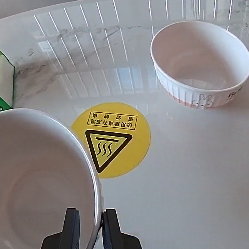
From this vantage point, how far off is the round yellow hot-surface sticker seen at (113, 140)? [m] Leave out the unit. 0.274
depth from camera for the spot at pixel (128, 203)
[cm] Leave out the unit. 23.4
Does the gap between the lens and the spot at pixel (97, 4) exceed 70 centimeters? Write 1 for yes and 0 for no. 0
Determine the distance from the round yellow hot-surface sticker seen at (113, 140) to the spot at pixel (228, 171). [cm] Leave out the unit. 13.6
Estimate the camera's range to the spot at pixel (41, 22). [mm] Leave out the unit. 432
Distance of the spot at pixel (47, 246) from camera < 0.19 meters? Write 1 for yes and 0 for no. 1
